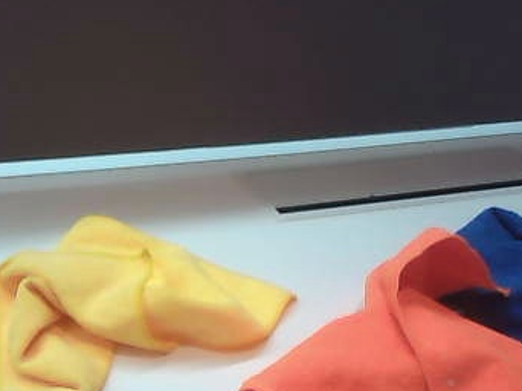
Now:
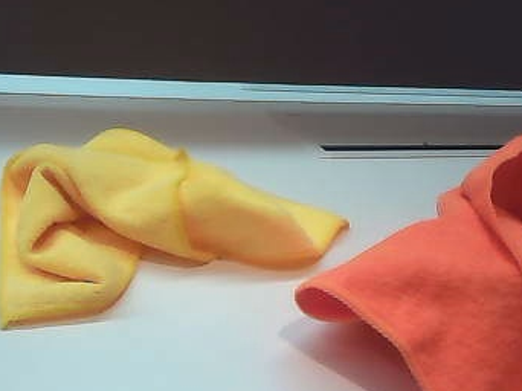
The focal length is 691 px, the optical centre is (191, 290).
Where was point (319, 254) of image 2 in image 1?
[268, 333]
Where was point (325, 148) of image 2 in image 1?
[281, 211]
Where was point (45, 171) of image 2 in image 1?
[29, 285]
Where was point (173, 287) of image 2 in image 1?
[142, 380]
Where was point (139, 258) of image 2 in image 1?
[114, 353]
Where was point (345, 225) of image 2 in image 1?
[293, 298]
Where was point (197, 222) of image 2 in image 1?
[159, 320]
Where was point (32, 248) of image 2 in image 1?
[22, 356]
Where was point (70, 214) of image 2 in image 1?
[53, 317]
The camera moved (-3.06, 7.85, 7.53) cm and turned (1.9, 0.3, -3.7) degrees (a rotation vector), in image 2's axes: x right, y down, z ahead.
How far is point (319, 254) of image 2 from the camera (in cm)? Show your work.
In image 1: (268, 333)
Lens distortion: small
Corrected for the turn = (268, 333) rotated by (-1.9, -0.3, 3.7) degrees = (261, 361)
Shift in y = 361 − 254 = 107 px
Pixels from centre = 361 − 290 = 71 px
Depth = (focal length × move down − pixels from centre × move ahead) / shift = (691 × 7.85 − 71 × 7.53) / 107 = (5424.35 − 534.63) / 107 = 4889.72 / 107 = 45.7 cm
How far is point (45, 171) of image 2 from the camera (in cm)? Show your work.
In image 1: (29, 285)
Lens distortion: small
Corrected for the turn = (29, 285) rotated by (-1.9, -0.3, 3.7) degrees = (25, 297)
Shift in y = 297 − 171 = 126 px
Pixels from centre = 297 − 290 = 7 px
Depth = (focal length × move down − pixels from centre × move ahead) / shift = (691 × 7.85 − 7 × 7.53) / 126 = (5424.35 − 52.71) / 126 = 5371.64 / 126 = 42.6 cm
